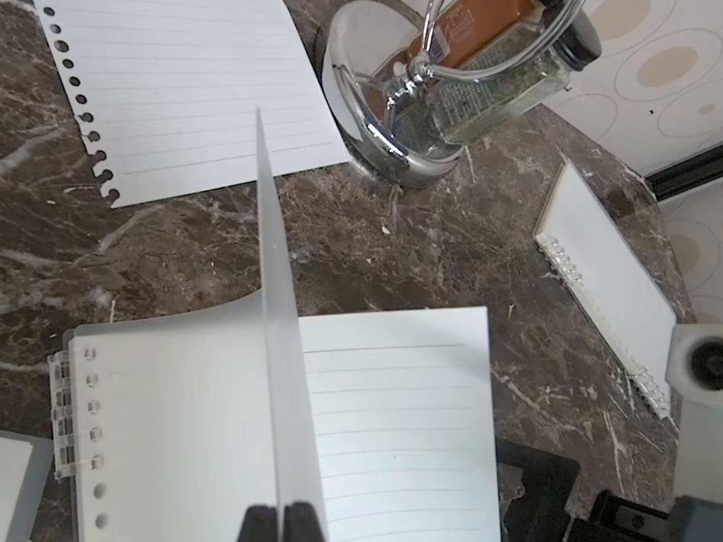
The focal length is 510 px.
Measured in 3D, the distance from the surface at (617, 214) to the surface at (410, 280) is 16.1 in.
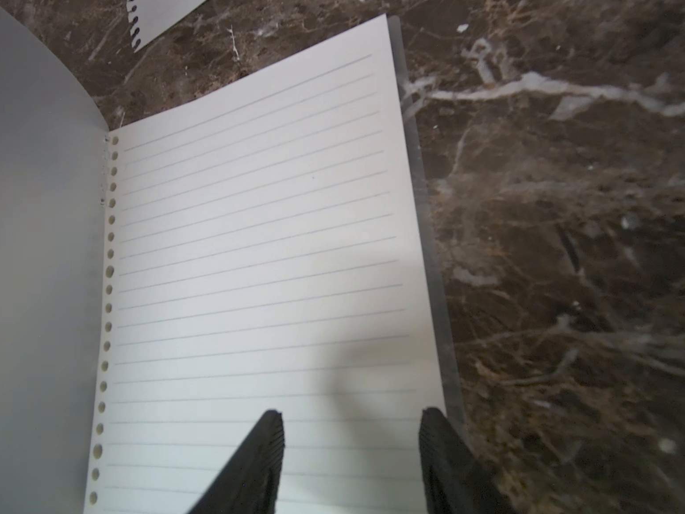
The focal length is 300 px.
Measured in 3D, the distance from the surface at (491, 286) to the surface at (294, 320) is 3.1 in.
